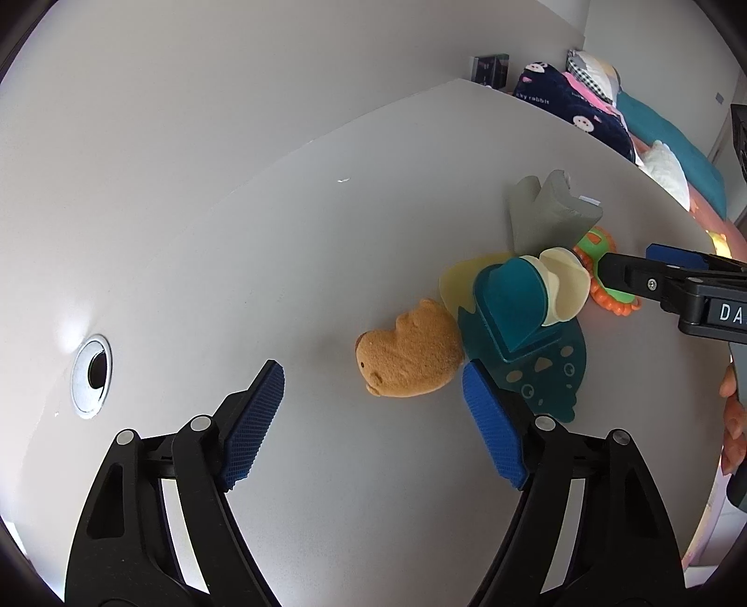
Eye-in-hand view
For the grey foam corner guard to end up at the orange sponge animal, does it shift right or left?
left
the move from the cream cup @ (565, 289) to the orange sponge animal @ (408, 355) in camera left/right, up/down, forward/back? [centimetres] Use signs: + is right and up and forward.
-6.9, -2.5, 0.3
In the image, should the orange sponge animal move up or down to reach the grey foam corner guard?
up
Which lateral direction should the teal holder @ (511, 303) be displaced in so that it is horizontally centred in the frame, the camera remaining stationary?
left
